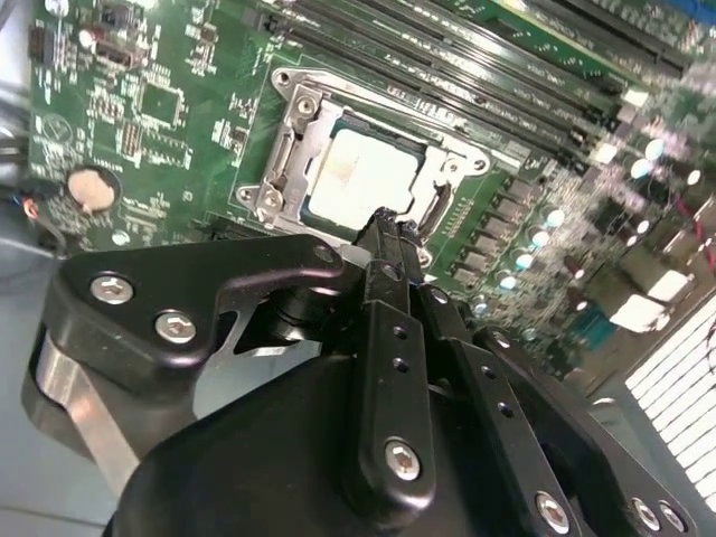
Out of point (431, 344) and point (301, 403), which one is the farther away?
=> Point (431, 344)
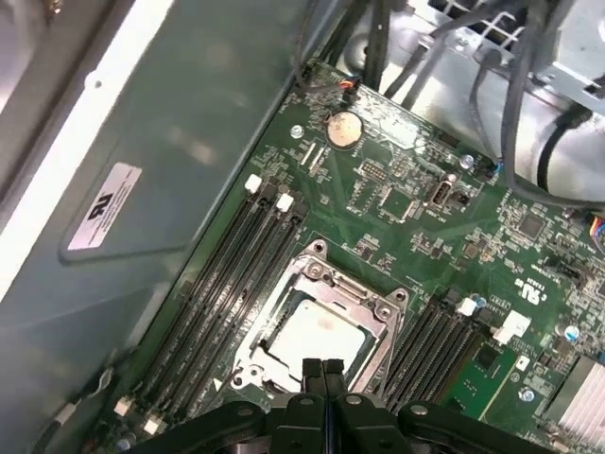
Out of point (222, 163) and point (136, 359), which one is the farther away?
=> Point (136, 359)
